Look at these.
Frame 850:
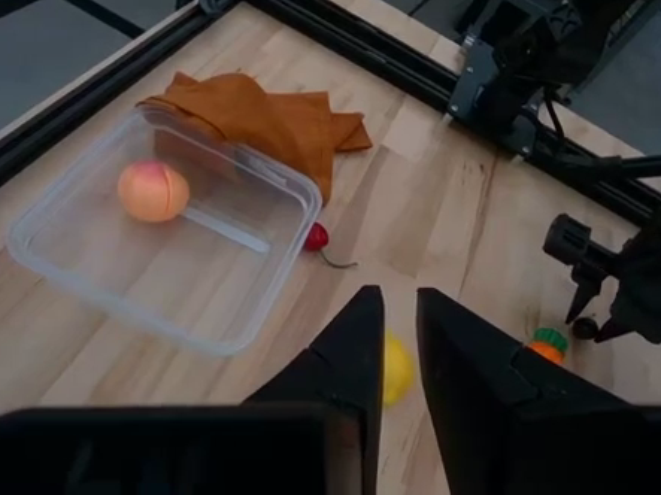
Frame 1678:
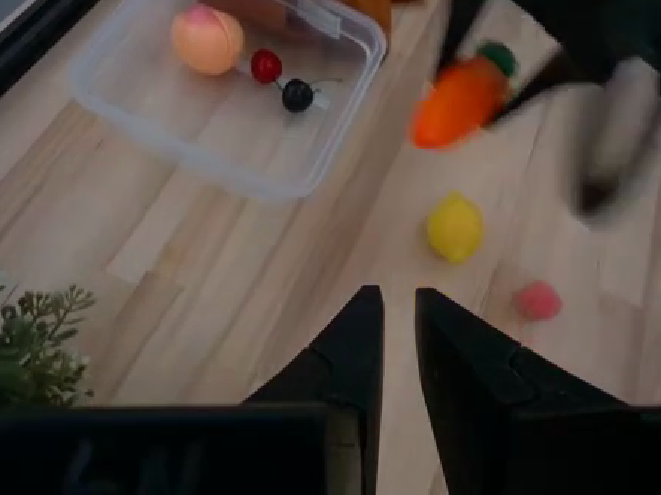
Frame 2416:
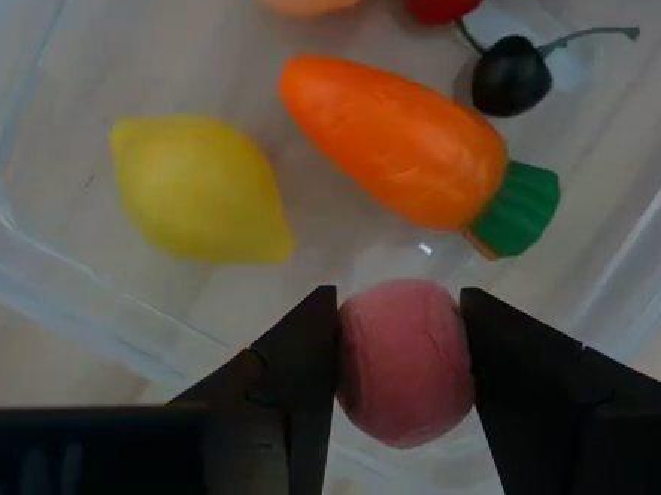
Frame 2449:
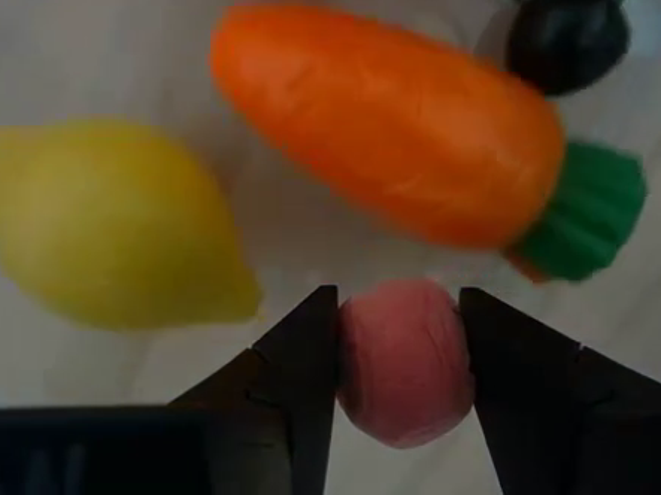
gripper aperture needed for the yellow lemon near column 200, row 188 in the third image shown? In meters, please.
0.043

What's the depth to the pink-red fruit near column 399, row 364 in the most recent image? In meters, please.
0.088

